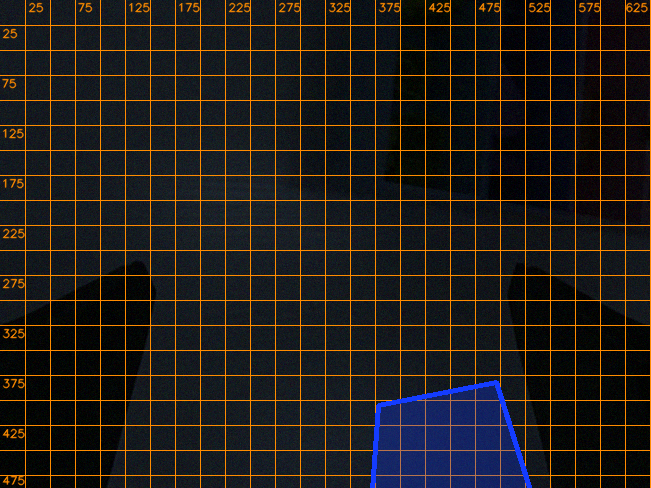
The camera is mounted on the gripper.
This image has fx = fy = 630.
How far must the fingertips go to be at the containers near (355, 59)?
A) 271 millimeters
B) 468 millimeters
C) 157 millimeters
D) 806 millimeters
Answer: A
